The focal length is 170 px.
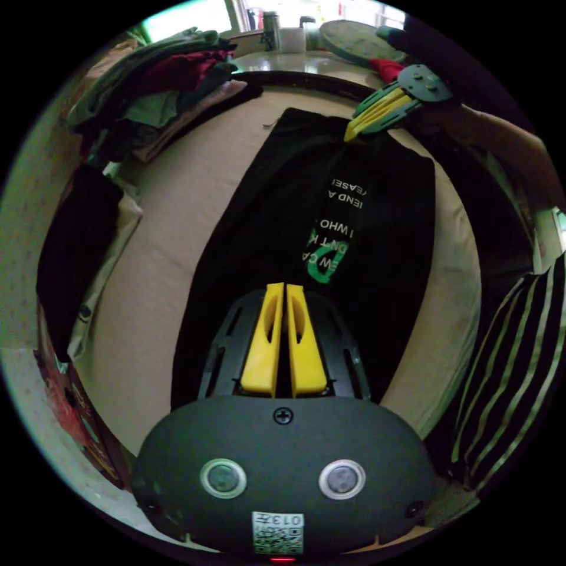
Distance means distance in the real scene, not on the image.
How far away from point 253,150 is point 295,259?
0.230 m

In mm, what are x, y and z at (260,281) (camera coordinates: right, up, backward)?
(-31, 7, -206)

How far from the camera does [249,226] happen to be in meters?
0.211

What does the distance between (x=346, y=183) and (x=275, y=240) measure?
0.143 m

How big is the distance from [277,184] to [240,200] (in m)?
0.058

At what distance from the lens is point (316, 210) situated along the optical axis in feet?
0.694

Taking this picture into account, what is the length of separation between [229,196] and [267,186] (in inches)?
2.58

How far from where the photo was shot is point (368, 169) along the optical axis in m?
0.209

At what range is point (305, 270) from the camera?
0.207 metres

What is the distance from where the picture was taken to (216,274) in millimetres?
206

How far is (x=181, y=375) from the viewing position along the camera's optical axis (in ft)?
0.681

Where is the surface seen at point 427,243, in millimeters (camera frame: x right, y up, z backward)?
(219, 68, -193)

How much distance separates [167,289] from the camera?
8.75 inches

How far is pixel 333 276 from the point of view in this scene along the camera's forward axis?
0.204m

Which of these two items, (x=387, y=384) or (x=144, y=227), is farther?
(x=144, y=227)

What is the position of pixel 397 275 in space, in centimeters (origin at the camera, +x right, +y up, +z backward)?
(15.2, 1.7, -19.5)

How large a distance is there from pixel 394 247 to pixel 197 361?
1.069 feet

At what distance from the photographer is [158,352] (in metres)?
0.214

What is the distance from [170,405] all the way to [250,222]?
1.098 ft
